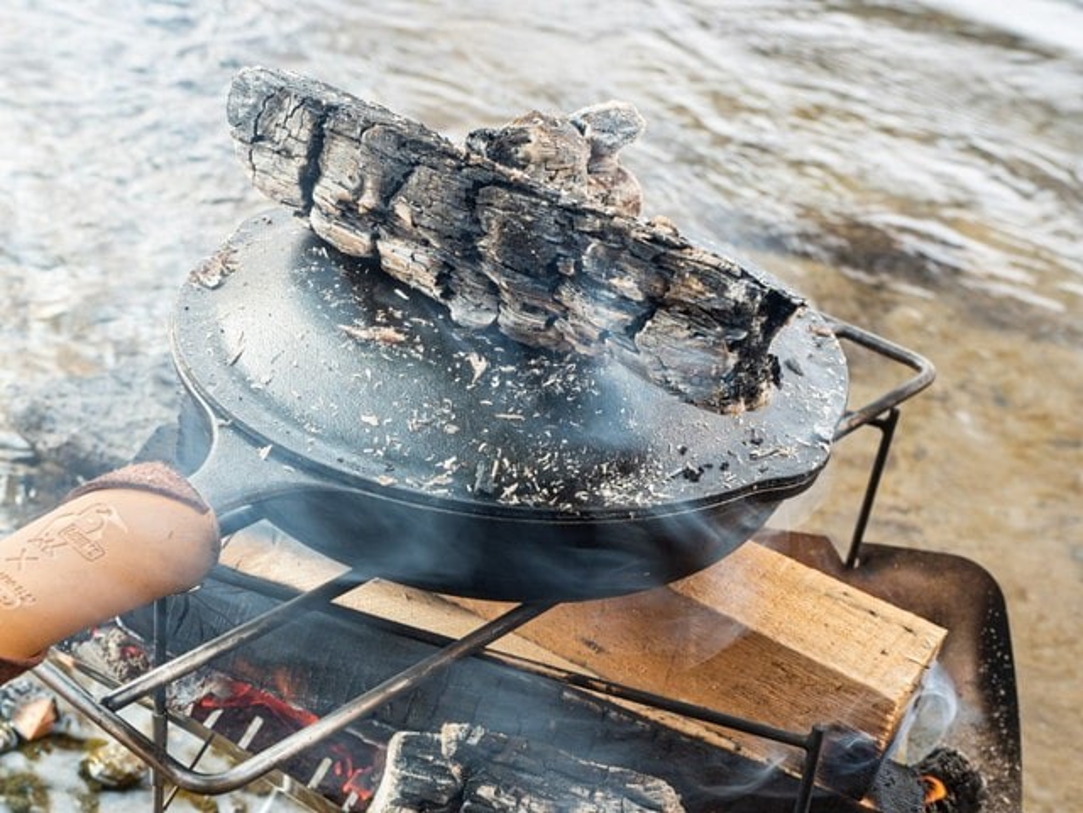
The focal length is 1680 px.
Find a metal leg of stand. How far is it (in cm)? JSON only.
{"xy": [872, 483], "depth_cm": 77.9}
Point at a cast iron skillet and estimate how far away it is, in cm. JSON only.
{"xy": [474, 436], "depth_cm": 58.3}
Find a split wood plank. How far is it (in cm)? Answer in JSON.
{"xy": [757, 647], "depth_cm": 70.2}
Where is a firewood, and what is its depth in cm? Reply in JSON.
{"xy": [518, 231], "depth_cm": 58.9}
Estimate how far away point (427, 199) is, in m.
0.60
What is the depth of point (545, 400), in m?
0.59
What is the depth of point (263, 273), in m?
0.64
